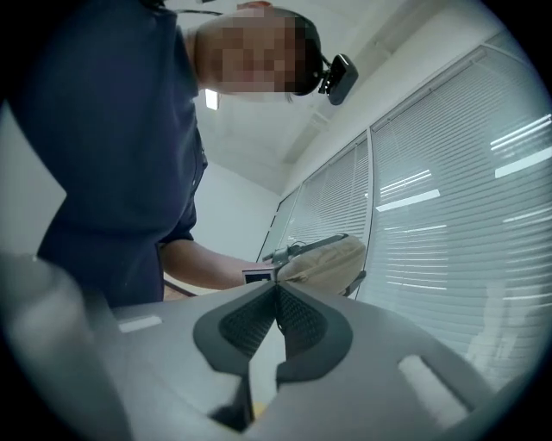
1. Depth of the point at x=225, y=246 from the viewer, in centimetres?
227.1 centimetres or so.
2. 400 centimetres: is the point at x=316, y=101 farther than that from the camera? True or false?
False
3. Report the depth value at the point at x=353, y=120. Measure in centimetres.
Roughly 101.4 centimetres from the viewpoint.
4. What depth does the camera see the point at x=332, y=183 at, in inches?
It's 40.7 inches away.
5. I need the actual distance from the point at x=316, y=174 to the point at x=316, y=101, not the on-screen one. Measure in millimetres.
Straight line: 1189 millimetres.
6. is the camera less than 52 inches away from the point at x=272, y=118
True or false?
False
